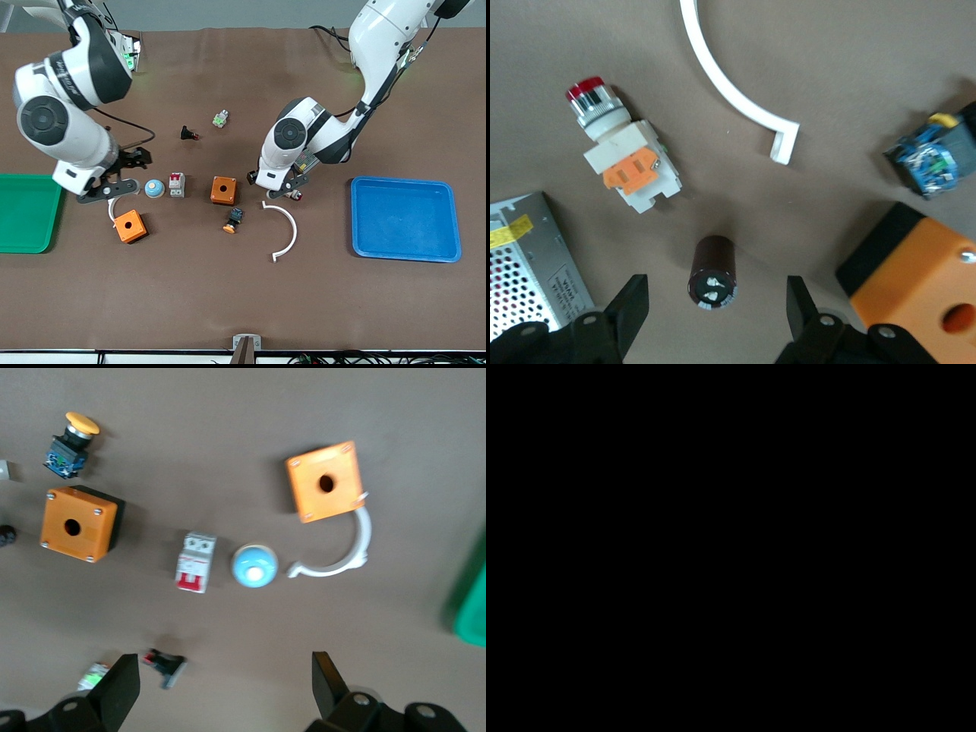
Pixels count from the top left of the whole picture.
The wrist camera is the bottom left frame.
sideways offset of the circuit breaker at (195, 562) from fingertips: 49 mm to the left
Vertical direction from the gripper's centerline to the dome button at (254, 565) in wrist view: Up
the dome button at (254, 565) left-right relation to gripper: Right
